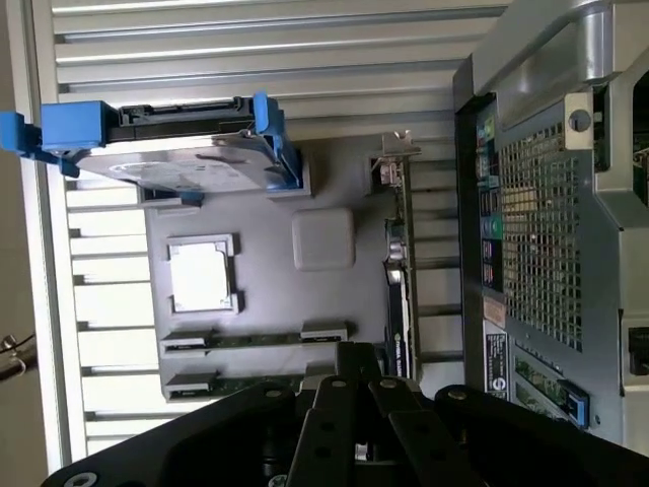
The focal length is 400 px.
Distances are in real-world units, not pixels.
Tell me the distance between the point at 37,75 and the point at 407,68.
About 12.3 inches
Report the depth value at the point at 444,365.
About 13.1 inches
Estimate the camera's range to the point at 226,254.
About 12.5 inches
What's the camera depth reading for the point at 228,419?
About 3.6 inches
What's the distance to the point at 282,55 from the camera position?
About 12.7 inches
